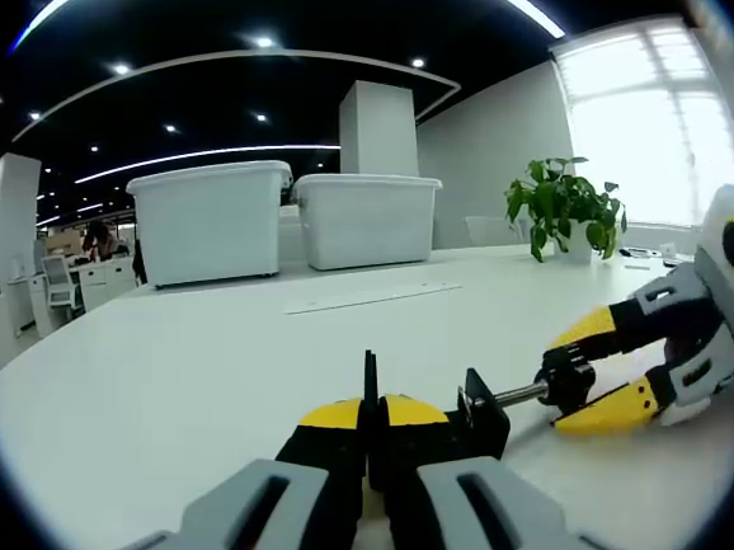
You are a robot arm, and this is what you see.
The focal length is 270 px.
Along the optical axis, the thin pale strip at <372, 297> is offset behind the spot at pixel <456, 367> by 21.9 centimetres.
Along the camera's viewing axis, the black knob at <569, 377> is 9.3 centimetres out.
The scene depth at the spot at pixel <318, 230> is 64.5 centimetres.
